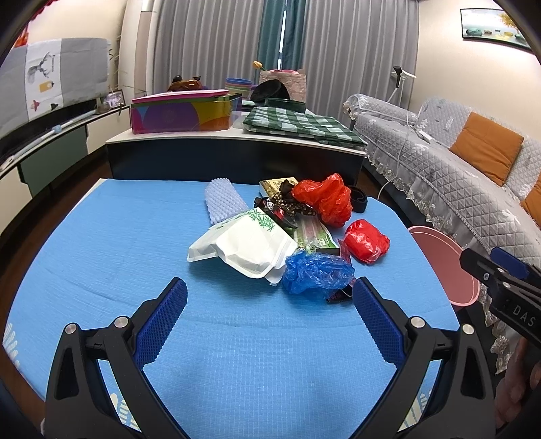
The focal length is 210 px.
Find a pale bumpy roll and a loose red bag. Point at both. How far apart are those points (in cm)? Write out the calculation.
Pale bumpy roll: at (223, 202), depth ≈ 32.1 cm
Loose red bag: at (325, 199), depth ≈ 29.7 cm
Offset in the image plane ≈ 15.3 cm
Depth offset = 32.1 - 29.7 = 2.4 cm
Distance = sqrt(offset in the image plane^2 + depth offset^2) = sqrt(15.3^2 + 2.4^2) = 15.5 cm
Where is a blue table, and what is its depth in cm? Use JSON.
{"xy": [118, 243], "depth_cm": 25.0}
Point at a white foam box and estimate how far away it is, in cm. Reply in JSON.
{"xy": [247, 243], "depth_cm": 21.7}
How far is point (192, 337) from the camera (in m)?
0.17
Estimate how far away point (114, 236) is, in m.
0.26
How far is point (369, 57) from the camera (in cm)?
152.4
